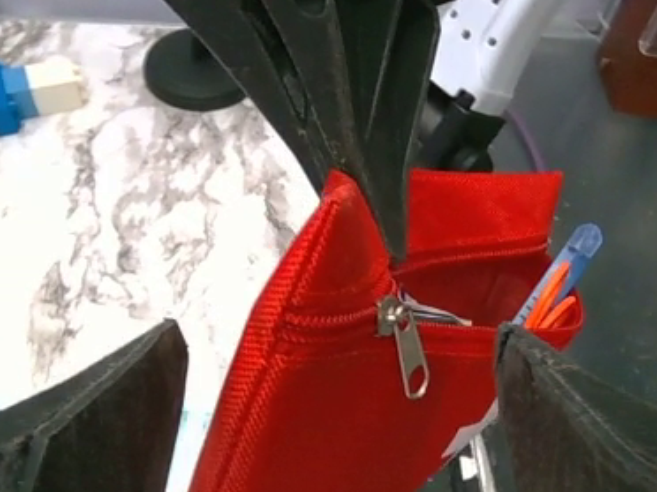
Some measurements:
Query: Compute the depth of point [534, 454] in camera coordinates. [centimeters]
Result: 11.0 centimeters.
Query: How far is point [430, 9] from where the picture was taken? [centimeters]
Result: 21.1 centimeters or so.
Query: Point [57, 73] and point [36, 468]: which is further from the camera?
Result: Point [57, 73] sits farther back.
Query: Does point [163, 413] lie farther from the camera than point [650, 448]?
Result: yes
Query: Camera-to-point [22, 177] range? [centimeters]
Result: Depth: 58.5 centimeters.
